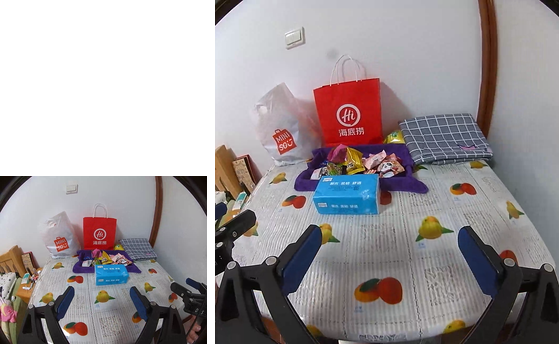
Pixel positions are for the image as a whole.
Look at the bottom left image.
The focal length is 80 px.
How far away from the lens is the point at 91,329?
0.658 ft

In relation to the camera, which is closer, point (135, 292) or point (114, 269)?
point (135, 292)

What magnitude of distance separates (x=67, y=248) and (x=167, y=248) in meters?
0.85

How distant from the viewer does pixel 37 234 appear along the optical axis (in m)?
0.48

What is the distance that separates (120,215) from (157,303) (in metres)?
0.66

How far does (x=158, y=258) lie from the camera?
683 millimetres

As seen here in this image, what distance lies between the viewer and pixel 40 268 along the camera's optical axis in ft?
2.21

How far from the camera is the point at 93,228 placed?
48.3 cm

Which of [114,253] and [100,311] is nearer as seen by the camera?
[100,311]

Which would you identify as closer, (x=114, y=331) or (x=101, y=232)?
(x=114, y=331)

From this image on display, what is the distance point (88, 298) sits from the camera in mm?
302

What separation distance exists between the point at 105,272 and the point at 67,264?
0.853ft

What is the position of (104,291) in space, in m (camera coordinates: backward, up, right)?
(-0.337, -0.115, 0.013)

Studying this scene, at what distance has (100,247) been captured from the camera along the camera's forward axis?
1.901 feet

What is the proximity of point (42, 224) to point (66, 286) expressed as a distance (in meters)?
0.41

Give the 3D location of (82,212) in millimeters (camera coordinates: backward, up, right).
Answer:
(-482, 400, -147)

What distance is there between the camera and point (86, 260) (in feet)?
1.54
